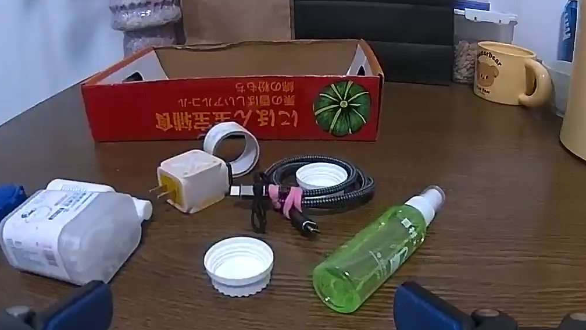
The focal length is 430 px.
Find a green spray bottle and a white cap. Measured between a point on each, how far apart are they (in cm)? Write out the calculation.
Green spray bottle: at (375, 251), depth ~ 23.6 cm
White cap: at (239, 265), depth ~ 24.5 cm
Gap across the image ~ 7.7 cm
Depth gap = 24.5 - 23.6 = 0.9 cm
Straight-line distance = sqrt(gap across the image**2 + depth gap**2) = sqrt(7.7**2 + 0.9**2) = 7.8 cm
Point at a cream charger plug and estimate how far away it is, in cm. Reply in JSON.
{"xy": [192, 189], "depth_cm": 32.0}
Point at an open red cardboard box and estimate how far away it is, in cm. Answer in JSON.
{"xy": [232, 106], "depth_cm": 43.1}
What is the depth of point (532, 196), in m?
0.316
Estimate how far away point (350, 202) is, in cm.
31.0
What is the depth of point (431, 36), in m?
0.591
